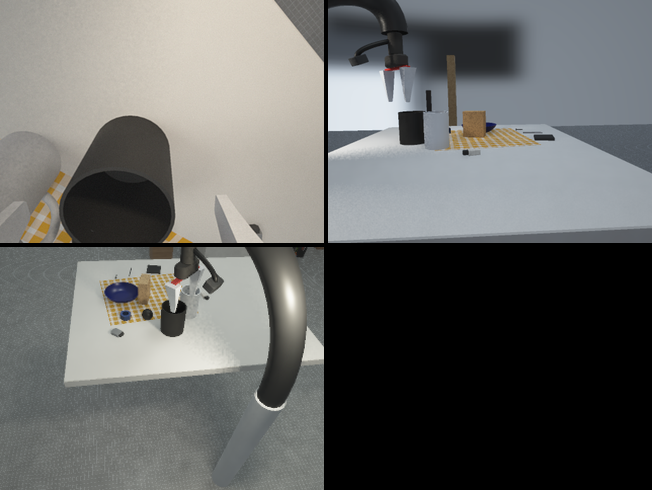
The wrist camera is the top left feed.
The photo places the spot at pixel (24, 65) at a depth of 239 millimeters.
The vector from the mug located at (30, 175) to the spot at pixel (288, 177) has a length of 284 millimeters.
The mug located at (30, 175) sits 220 millimeters from the camera.
The range from the camera to the spot at pixel (60, 145) is 273 millimeters.
